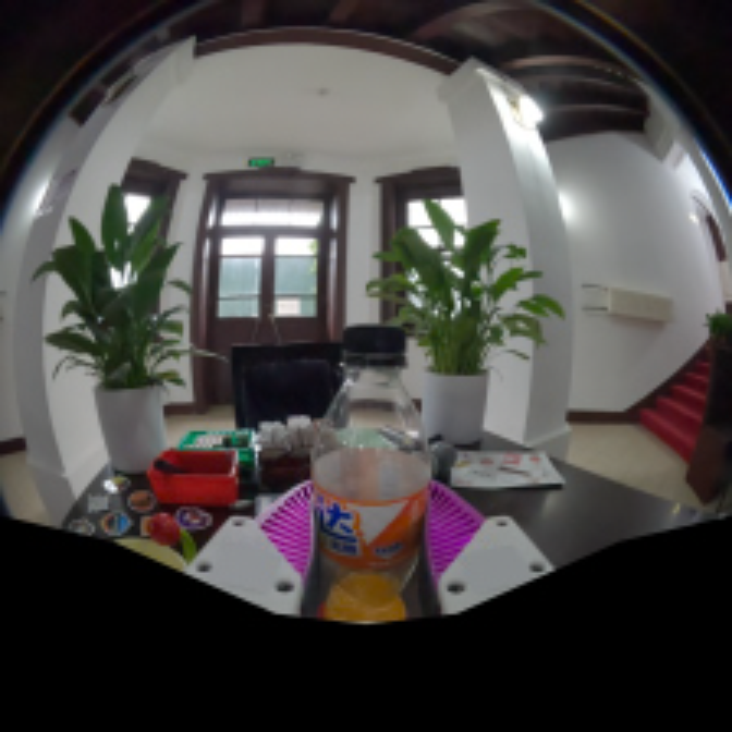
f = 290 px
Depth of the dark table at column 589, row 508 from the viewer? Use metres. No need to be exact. Approx. 0.28 m.
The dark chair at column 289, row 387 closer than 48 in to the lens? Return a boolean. True
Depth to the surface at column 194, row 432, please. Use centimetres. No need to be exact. Approx. 47 cm.
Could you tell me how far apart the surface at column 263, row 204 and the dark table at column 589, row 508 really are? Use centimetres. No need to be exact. Approx. 408 cm.
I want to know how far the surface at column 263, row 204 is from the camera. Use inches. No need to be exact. Approx. 124 in.
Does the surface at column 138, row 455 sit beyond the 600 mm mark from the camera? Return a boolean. False
